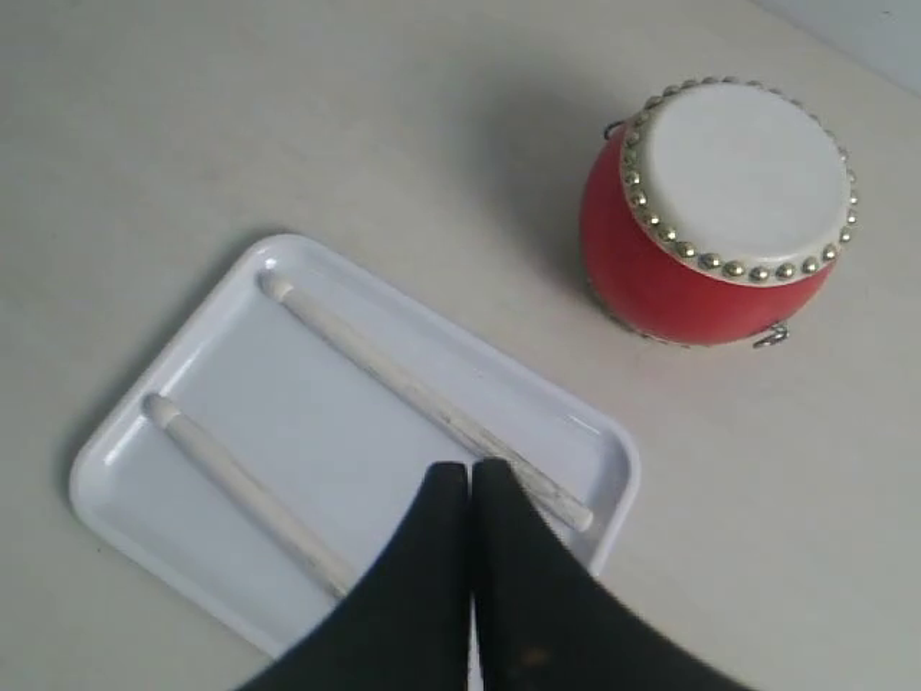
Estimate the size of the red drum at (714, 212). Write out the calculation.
Actual span ≈ 14.5 cm
Edges: (644, 332), (783, 97)
Apparent span = sqrt((783 - 644)^2 + (332 - 97)^2) = 273 px
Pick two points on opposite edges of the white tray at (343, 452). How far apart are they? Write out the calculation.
Actual span ≈ 19.8 cm
Edges: (258, 647), (451, 324)
Apparent span = sqrt((451 - 258)^2 + (647 - 324)^2) = 376 px
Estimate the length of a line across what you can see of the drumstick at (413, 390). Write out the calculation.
Actual span ≈ 24.0 cm
Edges: (260, 274), (589, 524)
Apparent span = sqrt((589 - 260)^2 + (524 - 274)^2) = 413 px
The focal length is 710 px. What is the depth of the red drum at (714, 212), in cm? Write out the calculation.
Depth = focal length * actual span / apparent span = 710 * 14.5 / 273 = 37.7 cm
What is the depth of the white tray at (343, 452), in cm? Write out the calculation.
Depth = focal length * actual span / apparent span = 710 * 19.8 / 376 = 37.4 cm
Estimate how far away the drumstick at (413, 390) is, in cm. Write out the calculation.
Depth = focal length * actual span / apparent span = 710 * 24.0 / 413 = 41.3 cm
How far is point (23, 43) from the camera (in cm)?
48.1
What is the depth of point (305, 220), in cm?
44.9
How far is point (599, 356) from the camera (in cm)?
43.0
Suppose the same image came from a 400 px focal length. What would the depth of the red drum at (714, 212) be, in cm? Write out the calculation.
Depth = focal length * actual span / apparent span = 400 * 14.5 / 273 = 21.2 cm
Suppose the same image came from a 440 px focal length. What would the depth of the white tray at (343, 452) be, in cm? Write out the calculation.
Depth = focal length * actual span / apparent span = 440 * 19.8 / 376 = 23.2 cm
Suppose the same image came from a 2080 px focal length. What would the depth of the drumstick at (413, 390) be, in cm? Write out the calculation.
Depth = focal length * actual span / apparent span = 2080 * 24.0 / 413 = 120.9 cm
